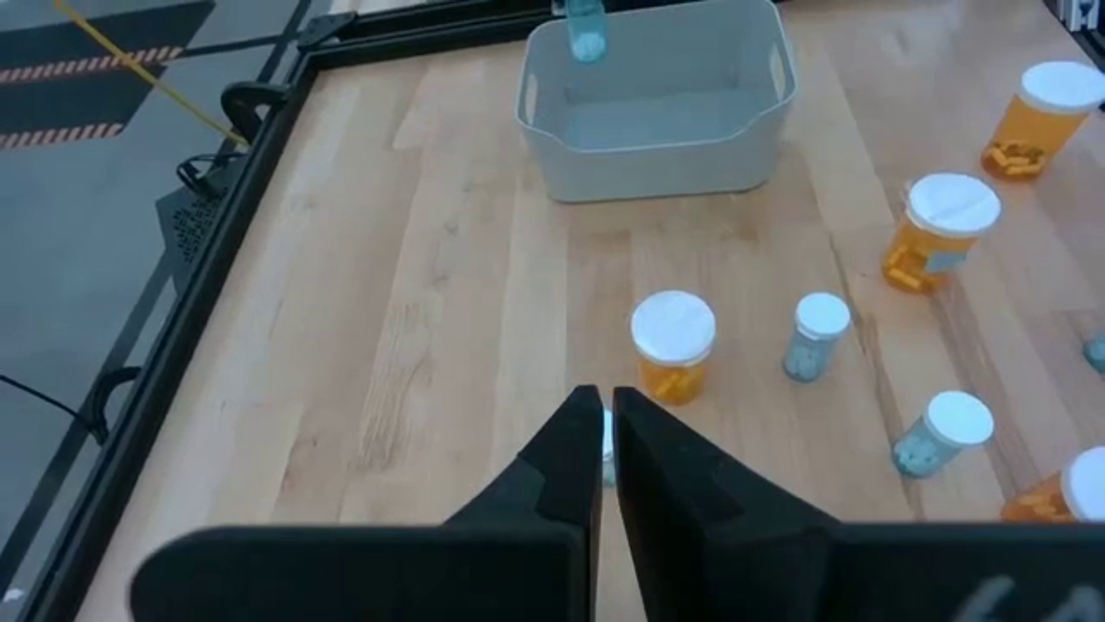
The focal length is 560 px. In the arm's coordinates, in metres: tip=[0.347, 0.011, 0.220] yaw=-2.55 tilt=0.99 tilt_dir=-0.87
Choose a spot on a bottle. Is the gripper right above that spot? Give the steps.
Bottle: pixel (587, 28)
Going straight down, the gripper lands at: (649, 607)
Error right in the image ~ -0.003 m
Error up in the image ~ 0.283 m
Image right, in the arm's axes = (cos(yaw), sin(yaw)) = (cos(-2.55), sin(-2.55)) = (-0.830, -0.558)
Image up, in the arm's axes = (-sin(yaw), cos(yaw)) = (0.558, -0.830)
Move = error right * image right + error up * image up = -0.003 * (-0.830, -0.558) + 0.283 * (0.558, -0.830) = (0.160, -0.233) m
Target = tip + move = (0.347, 0.011) + (0.160, -0.233) = (0.507, -0.222) m
Distance to move = sqrt(0.160**2 + (-0.233)**2) = 0.283 m
Lined up (within 0.02 m)? 0.283 >= 0.02, so no
